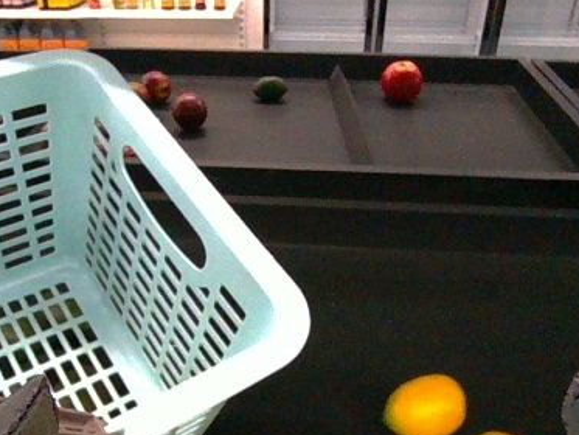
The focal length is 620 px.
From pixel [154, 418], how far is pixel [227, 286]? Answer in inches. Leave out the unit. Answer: 4.2
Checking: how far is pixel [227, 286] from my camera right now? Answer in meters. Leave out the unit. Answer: 0.363
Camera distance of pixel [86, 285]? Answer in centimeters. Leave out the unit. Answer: 53.4
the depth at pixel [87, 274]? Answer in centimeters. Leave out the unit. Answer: 53.9
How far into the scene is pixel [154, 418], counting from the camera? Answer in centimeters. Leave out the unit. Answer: 27.4
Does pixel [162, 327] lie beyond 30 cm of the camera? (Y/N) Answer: Y
